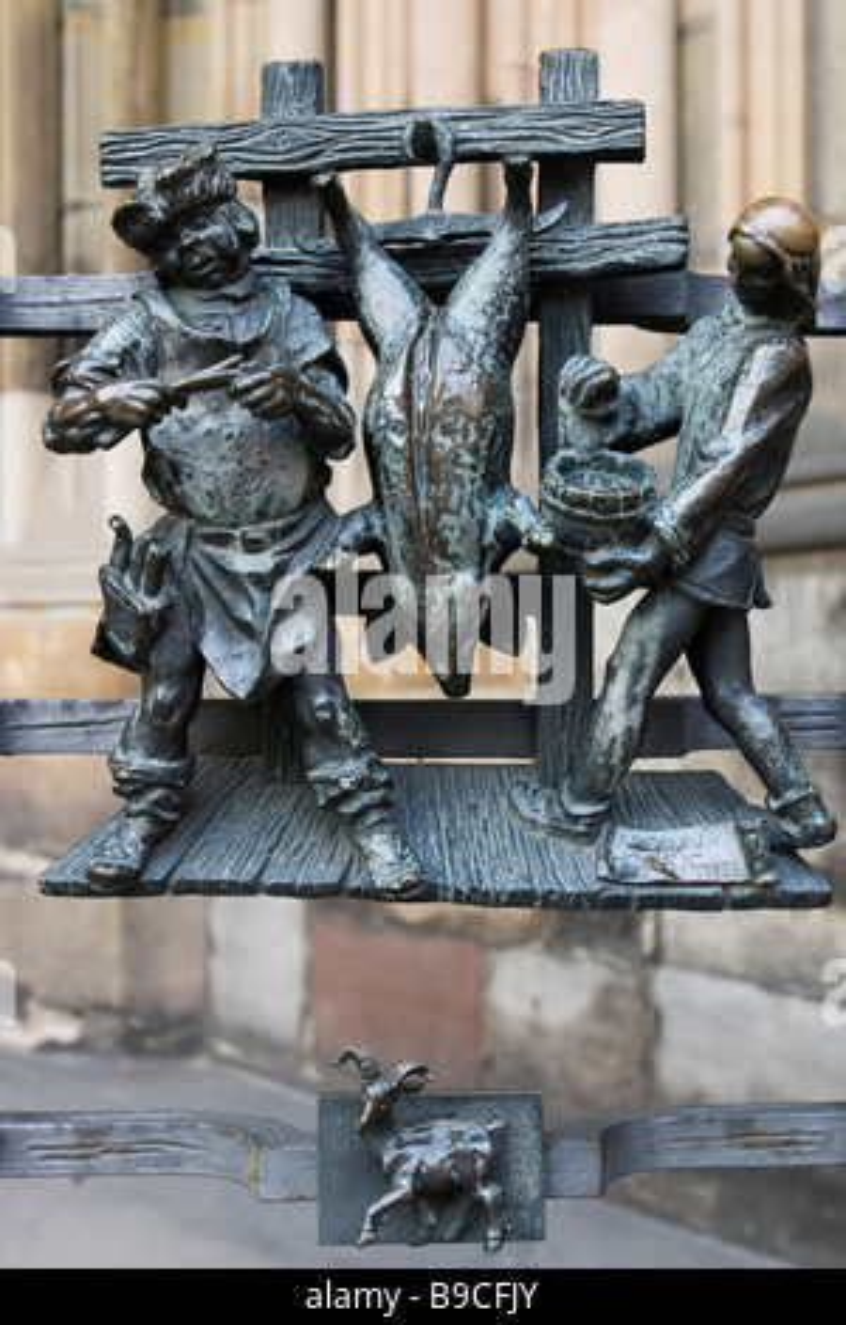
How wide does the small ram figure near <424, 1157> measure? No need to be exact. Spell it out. Sixty-nine millimetres.
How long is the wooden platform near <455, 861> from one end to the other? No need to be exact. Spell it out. Two hundred eighty-one millimetres.
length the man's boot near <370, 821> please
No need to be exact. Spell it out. Fifty-six millimetres.
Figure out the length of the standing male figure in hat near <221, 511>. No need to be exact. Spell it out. Two hundred eighty-three millimetres.
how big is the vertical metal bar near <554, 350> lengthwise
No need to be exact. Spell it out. Two hundred eighty-six millimetres.
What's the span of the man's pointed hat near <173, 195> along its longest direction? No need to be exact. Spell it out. Forty-five millimetres.
